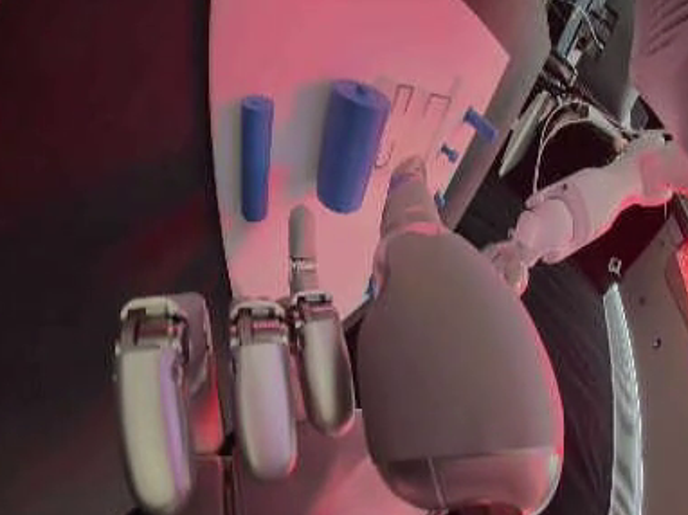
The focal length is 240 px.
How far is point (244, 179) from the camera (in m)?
0.10
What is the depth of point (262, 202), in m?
0.12
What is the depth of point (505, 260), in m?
0.40
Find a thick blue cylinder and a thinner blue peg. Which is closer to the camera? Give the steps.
Thick blue cylinder: at (355, 144), depth: about 12.3 cm
Thinner blue peg: at (256, 157), depth: about 9.8 cm
Comparison: 9.8 < 12.3
Closer: thinner blue peg
